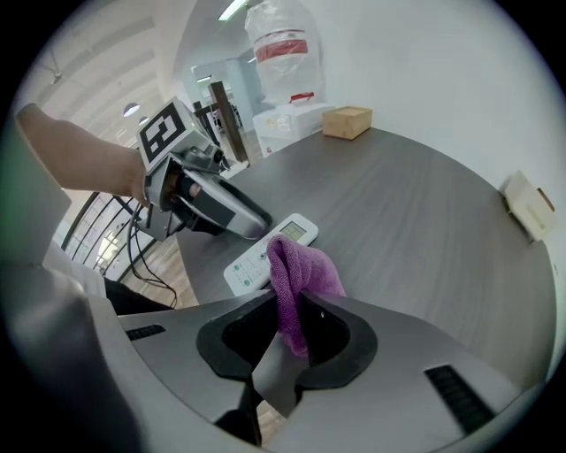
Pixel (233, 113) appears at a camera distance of fifty-three inches.
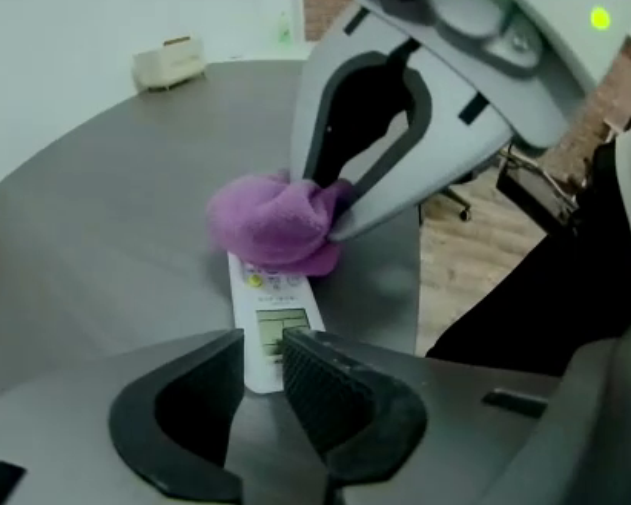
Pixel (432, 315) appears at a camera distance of forty-one inches.
